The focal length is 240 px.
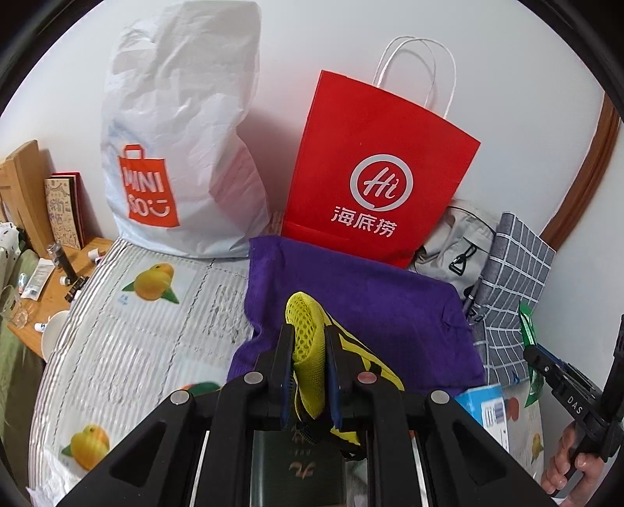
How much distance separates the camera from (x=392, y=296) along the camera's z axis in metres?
0.372

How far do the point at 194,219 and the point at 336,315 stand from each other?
219 mm

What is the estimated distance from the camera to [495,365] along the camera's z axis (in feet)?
0.995

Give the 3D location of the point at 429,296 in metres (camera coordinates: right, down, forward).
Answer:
(0.214, 0.046, 0.383)

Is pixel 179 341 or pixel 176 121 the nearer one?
pixel 176 121

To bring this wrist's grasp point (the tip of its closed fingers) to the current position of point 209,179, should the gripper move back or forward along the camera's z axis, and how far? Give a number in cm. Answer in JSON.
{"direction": "forward", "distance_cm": 7.5}

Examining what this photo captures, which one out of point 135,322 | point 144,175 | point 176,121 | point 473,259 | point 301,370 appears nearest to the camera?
point 301,370

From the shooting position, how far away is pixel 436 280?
0.386m

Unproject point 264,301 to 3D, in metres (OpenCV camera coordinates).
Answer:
(-0.050, 0.035, 0.271)

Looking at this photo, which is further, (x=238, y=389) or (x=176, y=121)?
(x=176, y=121)

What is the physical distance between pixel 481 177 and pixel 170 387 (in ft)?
2.050

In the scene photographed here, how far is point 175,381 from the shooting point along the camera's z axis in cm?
21.2

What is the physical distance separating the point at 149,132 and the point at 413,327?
0.420 m

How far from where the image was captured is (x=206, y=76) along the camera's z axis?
0.139 m

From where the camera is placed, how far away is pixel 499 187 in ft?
1.258

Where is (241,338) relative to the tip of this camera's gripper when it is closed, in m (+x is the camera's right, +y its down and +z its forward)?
(-0.079, 0.045, 0.139)

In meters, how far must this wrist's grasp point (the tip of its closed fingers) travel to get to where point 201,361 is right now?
0.173

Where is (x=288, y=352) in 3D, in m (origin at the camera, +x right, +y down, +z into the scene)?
(-0.008, 0.031, 0.088)

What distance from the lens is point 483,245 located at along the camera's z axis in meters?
0.343

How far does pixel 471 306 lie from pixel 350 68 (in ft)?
1.472

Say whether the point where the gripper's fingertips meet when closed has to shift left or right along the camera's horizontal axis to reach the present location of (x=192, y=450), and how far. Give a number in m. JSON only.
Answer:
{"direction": "left", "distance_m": 0.034}

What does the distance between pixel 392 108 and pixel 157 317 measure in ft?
1.231

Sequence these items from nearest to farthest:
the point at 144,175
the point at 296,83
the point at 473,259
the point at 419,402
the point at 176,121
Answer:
the point at 419,402 → the point at 176,121 → the point at 144,175 → the point at 296,83 → the point at 473,259

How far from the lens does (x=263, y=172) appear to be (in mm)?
399

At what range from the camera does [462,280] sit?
38.2 cm

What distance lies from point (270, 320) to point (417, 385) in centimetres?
21.7
